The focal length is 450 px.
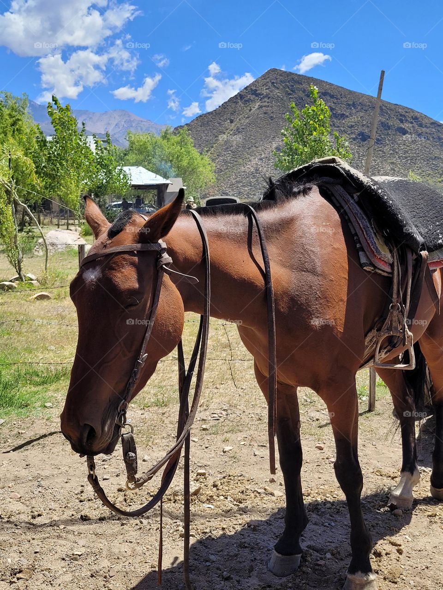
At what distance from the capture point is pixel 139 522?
3254mm

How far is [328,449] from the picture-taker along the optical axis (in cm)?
436

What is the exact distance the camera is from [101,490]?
2021 mm

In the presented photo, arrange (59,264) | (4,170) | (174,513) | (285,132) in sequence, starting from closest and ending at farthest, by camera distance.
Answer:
1. (174,513)
2. (4,170)
3. (59,264)
4. (285,132)

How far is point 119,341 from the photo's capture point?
1.80 metres

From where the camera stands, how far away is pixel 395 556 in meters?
2.88

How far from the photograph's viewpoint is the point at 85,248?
1022 centimetres

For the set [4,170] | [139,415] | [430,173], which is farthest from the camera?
[430,173]

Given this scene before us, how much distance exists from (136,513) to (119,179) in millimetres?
29344

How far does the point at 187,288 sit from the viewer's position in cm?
209

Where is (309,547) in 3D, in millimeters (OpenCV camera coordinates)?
(590, 1686, 2980)

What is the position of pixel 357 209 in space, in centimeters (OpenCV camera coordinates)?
(80, -50, 261)

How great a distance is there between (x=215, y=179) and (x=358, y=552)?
69.7 m

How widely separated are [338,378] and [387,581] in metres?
1.34

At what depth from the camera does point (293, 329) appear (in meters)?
2.24

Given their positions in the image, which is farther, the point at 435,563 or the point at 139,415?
the point at 139,415

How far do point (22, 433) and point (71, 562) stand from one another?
7.27 ft

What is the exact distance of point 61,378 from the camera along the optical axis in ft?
19.8

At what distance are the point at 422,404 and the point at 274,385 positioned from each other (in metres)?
2.05

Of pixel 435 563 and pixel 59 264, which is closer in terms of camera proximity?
pixel 435 563

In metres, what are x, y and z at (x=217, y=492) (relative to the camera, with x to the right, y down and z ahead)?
(-0.03, 1.61, 3.65)

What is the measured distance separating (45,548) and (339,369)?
2269mm

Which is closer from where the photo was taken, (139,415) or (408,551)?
(408,551)
